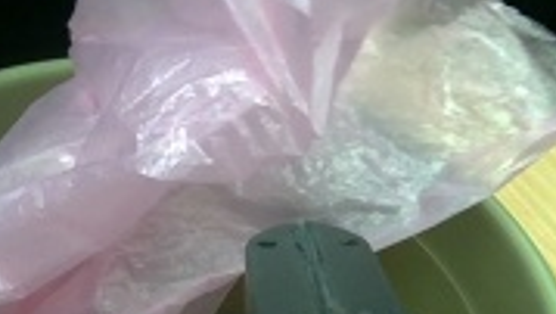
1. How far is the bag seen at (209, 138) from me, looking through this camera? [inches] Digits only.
5.1
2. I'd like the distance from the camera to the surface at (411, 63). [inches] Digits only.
6.2
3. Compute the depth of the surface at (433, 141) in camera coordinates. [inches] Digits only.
5.8
